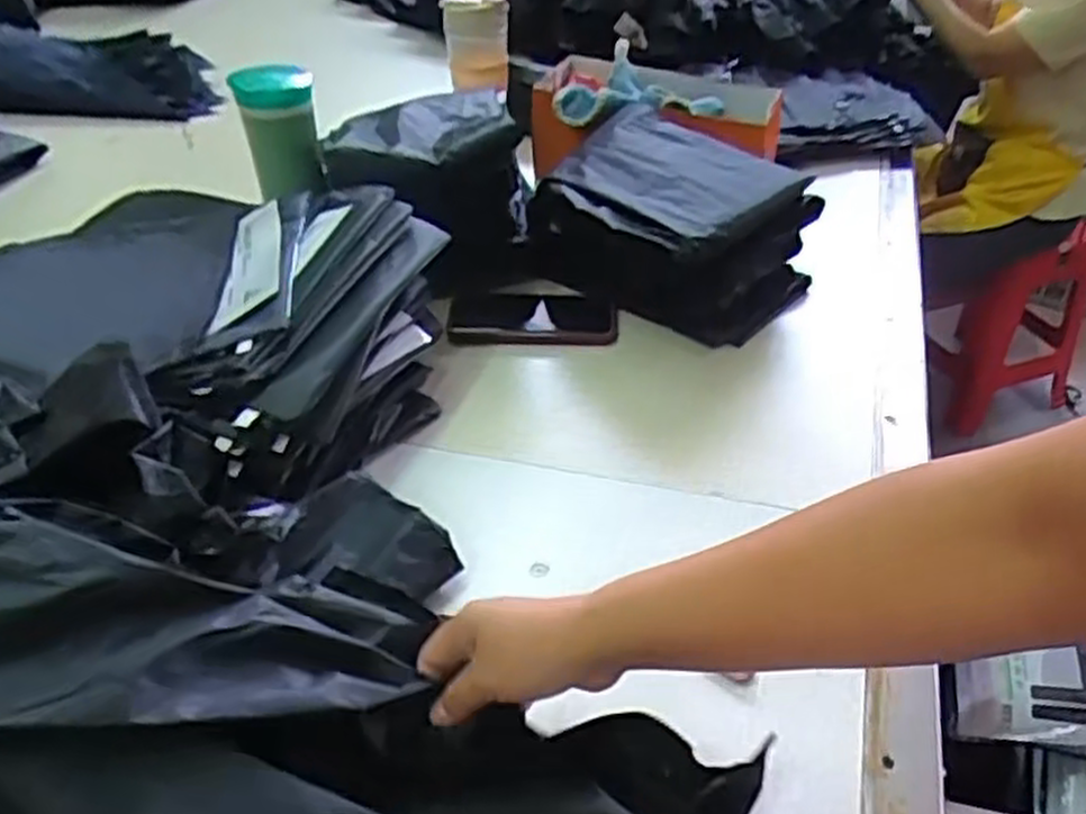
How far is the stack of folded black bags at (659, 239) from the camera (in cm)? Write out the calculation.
Endpoints: (540, 180), (807, 292)
Real size ≈ 31.7 cm
Size in the image = √((807 - 540)² + (292 - 180)²) = 290 px
Focal length ≈ 890 px
Depth = focal length × real size / size in the image = 890 × 31.7 / 290 = 97.3 cm
